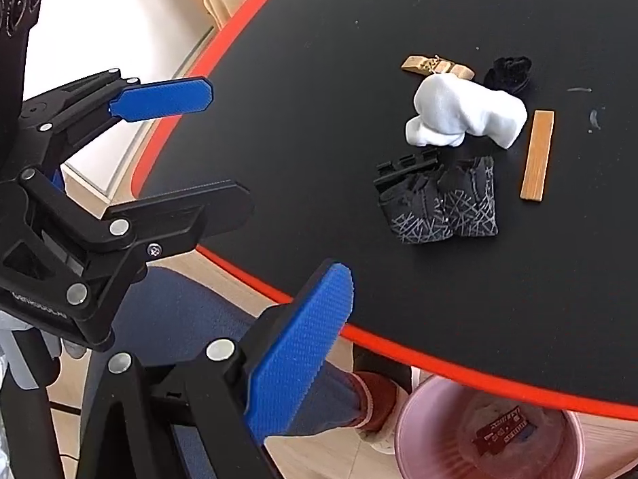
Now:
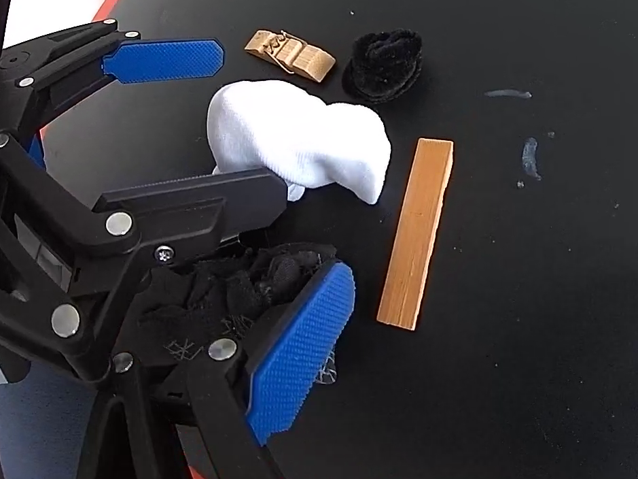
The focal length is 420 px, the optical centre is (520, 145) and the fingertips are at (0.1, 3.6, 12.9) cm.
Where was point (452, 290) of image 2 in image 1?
[559, 182]
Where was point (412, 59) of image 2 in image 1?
[528, 71]
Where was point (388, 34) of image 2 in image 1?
[513, 57]
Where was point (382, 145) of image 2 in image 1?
[523, 111]
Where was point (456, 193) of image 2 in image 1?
[557, 137]
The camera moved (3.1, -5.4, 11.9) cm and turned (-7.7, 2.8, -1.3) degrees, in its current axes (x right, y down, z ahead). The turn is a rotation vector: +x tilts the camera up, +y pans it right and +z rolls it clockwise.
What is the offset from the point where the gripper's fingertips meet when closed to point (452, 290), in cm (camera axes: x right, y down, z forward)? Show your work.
In image 1: (559, 182)
Lens distortion: small
With the camera's turn undone = (559, 182) rotated by (7.7, -2.8, 1.3) degrees = (538, 126)
Disparity in y = 126 - 290 = -164 px
Pixels from centre = 126 - 145 = -19 px
Depth = (focal length × move down - pixels from centre × move ahead) / disparity = (420 × (-5.4) - (-19) × 11.9) / (-164) = (-2268 - (-226.1)) / (-164) = -2041.9 / (-164) = 12.5 cm
Right of the camera ≈ -2.1 cm
Down from the camera ≈ 4.5 cm
From the fingertips = (right, down, depth) - fingertips = (-2.1, 4.5, 12.5) - (0.1, 3.6, 12.9) = (-2.2, 0.9, -0.4) cm
Between the fingers? maybe
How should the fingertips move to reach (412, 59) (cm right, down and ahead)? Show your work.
In image 1: (528, 71)
Lens distortion: small
With the camera's turn undone = (528, 71) rotated by (7.7, -2.8, 1.3) degrees = (510, 11)
Disparity in x = 510 - 412 = 98 px
Pixels from centre = 510 - 520 = -10 px
Depth = (focal length × move right - pixels from centre × move ahead) / disparity = (420 × 3.1 - (-10) × 11.9) / 98 = (1302 - (-119)) / 98 = 1421 / 98 = 14.5 cm
Right of the camera ≈ -3.9 cm
Down from the camera ≈ -3.1 cm
From the fingertips = (right, down, depth) - fingertips = (-3.9, -3.1, 14.5) - (0.1, 3.6, 12.9) = (-4.0, -6.7, 1.6) cm
Between the fingers? no
